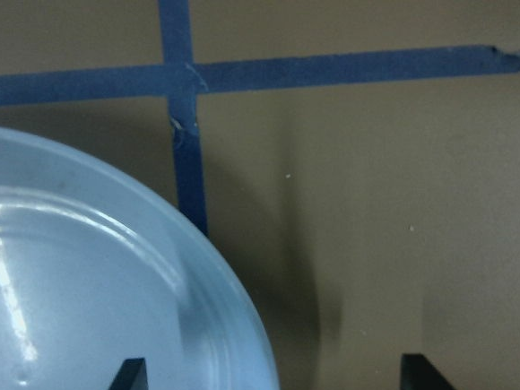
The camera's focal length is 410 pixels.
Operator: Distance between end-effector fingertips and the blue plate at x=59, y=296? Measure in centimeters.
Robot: 8.5
